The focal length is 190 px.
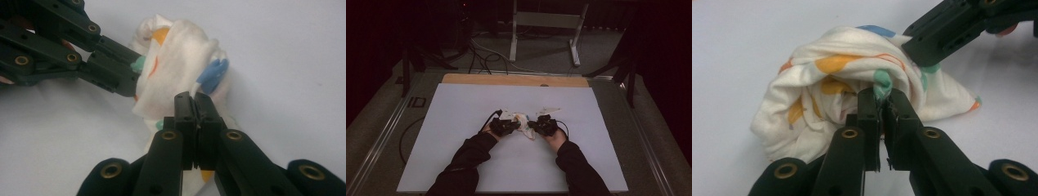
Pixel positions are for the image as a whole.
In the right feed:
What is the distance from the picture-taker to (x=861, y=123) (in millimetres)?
73

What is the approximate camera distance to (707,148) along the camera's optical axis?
0.384 feet

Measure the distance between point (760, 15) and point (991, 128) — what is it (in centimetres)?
23.9

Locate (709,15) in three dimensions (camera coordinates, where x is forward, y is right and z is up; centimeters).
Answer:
(19.5, -16.5, 8.8)

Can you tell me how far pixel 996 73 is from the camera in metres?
0.167

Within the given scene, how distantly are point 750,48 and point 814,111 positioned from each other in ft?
0.393

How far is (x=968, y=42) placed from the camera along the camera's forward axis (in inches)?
4.20

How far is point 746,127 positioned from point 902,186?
0.108 metres

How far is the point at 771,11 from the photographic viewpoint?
20.5 centimetres

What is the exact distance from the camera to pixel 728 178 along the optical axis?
0.108m

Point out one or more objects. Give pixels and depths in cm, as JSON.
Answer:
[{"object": "cloth", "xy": [851, 85], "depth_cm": 8.9}]

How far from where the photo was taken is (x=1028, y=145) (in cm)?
12.9

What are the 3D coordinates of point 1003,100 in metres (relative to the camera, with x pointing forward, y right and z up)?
(0.150, 0.110, -0.002)

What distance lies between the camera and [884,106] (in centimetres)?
8.8

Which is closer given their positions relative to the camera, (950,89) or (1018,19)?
(1018,19)

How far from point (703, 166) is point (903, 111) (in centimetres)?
12.4

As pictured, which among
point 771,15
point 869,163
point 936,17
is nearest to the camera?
point 869,163
